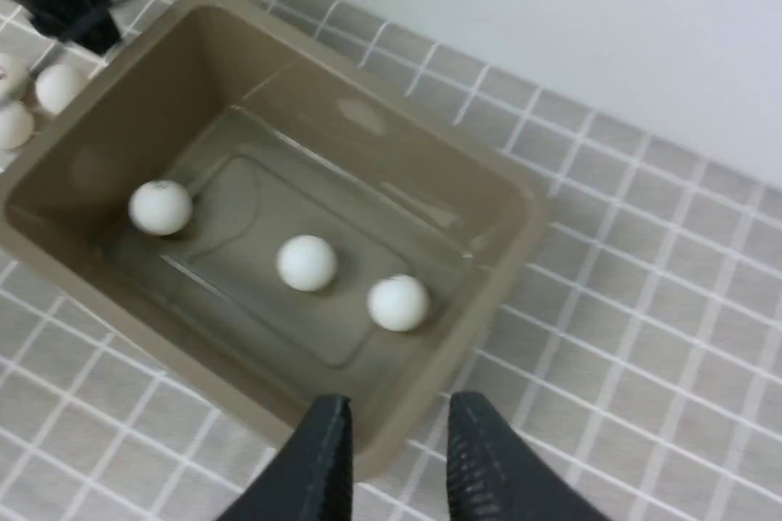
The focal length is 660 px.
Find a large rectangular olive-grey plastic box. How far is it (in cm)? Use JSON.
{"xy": [366, 123], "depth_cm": 46.8}
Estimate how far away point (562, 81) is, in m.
0.548
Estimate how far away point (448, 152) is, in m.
0.440
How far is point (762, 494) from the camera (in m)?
0.452
